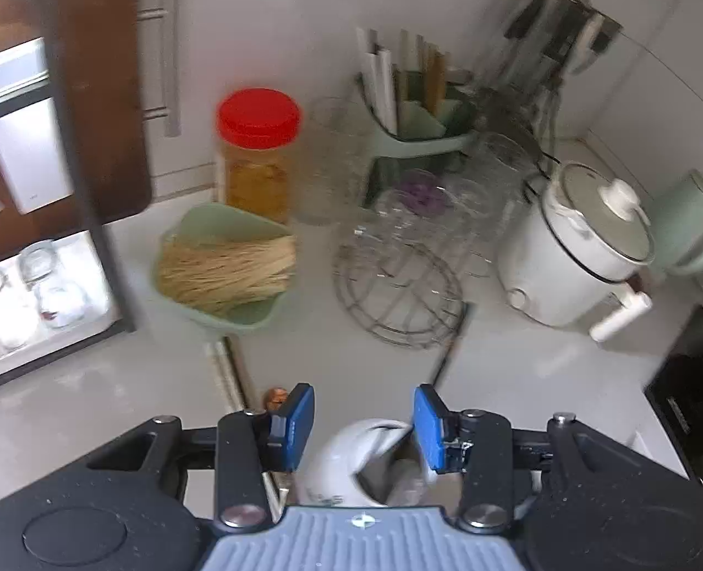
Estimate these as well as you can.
Could you estimate how far the induction cooktop at (682, 404) is from the camera?
Answer:
approx. 55 centimeters
Could you estimate how far pixel (522, 330) is from the camera?
Answer:
approx. 55 centimeters
Could you estimate how far pixel (297, 21) is from the camera?
Answer:
approx. 38 centimeters
Could you estimate how far pixel (575, 455) is from the camera?
Answer:
approx. 7 centimeters
